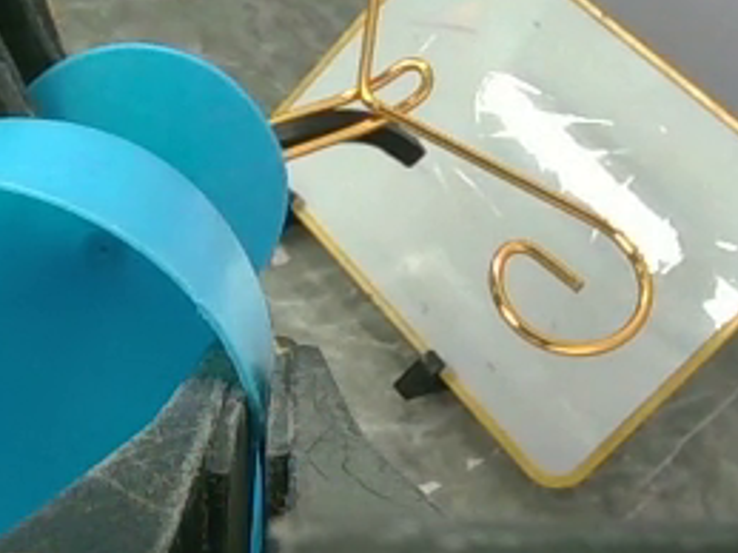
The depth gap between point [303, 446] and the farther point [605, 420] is 50 cm.
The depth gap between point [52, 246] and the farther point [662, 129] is 43 cm.
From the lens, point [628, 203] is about 61 cm away.
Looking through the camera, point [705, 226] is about 59 cm away.
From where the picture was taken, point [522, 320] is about 62 cm away.
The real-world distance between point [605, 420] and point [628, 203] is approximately 12 cm.
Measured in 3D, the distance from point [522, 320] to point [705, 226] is 11 cm.
